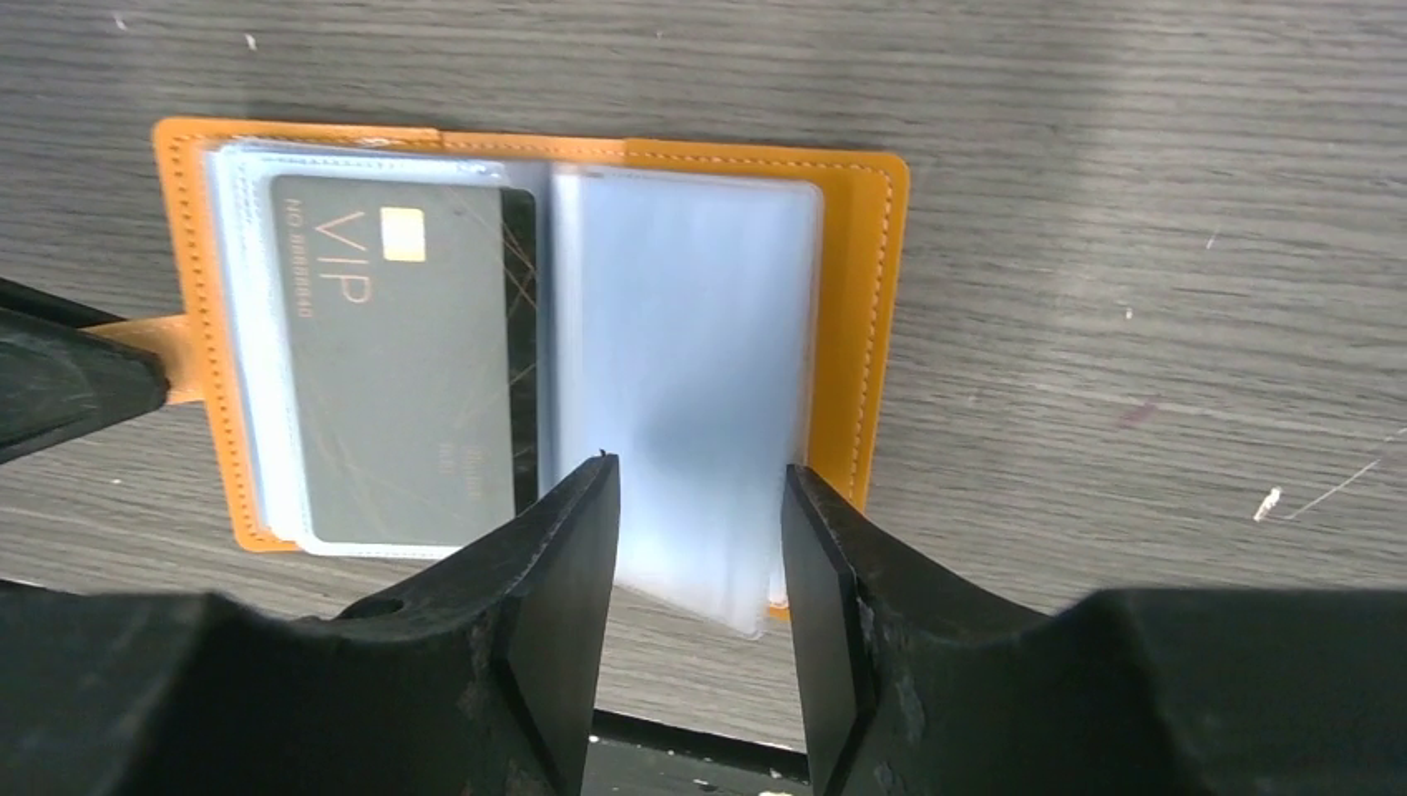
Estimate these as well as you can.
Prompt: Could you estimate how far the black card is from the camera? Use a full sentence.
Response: In this image, the depth of the black card is roughly 5.8in.

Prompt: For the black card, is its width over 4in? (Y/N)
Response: N

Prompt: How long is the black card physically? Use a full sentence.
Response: In real life, the black card is about 3.3in long.

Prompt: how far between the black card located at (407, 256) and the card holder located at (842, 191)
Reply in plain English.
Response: Straight-line distance, the black card located at (407, 256) to the card holder located at (842, 191): 3.5in.

